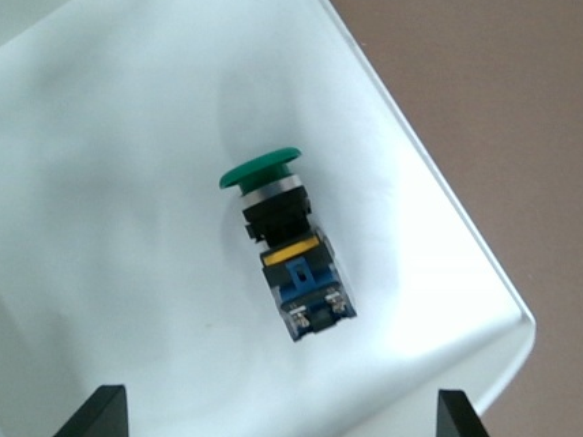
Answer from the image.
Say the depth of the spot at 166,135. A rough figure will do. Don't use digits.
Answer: twenty-six centimetres
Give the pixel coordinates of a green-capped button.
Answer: 285,240
